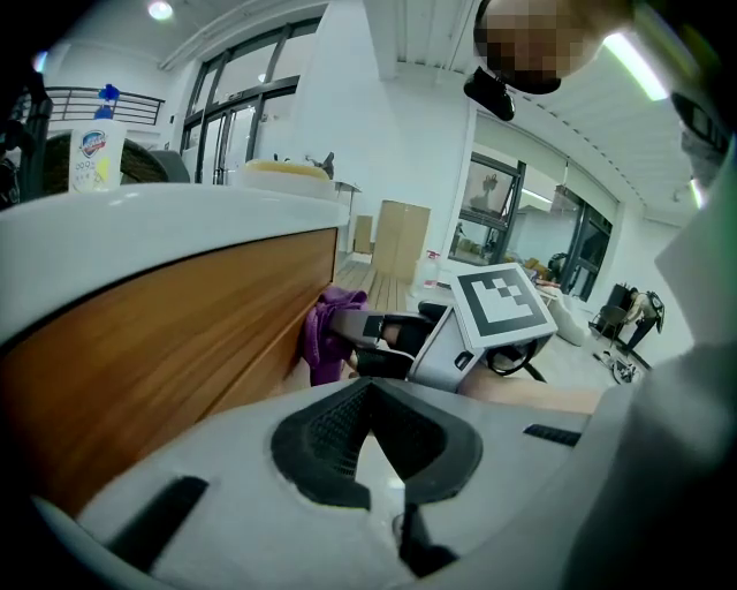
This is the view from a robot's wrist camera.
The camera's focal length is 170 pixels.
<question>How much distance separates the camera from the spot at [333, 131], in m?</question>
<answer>1.794</answer>
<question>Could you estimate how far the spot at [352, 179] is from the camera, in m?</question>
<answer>2.011</answer>
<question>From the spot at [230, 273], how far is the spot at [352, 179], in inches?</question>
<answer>95.0</answer>
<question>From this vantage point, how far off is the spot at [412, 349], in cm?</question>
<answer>12.6</answer>
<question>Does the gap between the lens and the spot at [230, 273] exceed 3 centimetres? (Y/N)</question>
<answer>Y</answer>
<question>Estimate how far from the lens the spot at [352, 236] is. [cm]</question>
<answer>221.9</answer>
